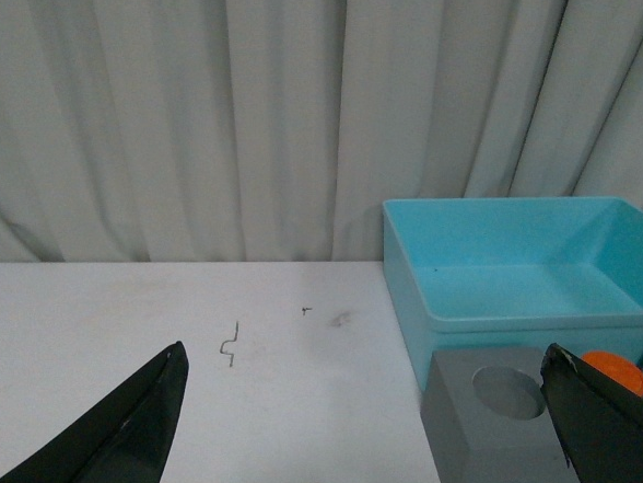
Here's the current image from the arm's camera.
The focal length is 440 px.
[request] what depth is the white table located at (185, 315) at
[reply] 52 centimetres
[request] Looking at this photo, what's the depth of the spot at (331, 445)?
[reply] 37 centimetres
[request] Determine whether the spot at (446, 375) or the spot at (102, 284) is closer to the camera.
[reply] the spot at (446, 375)
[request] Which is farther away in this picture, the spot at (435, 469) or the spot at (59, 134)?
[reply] the spot at (59, 134)
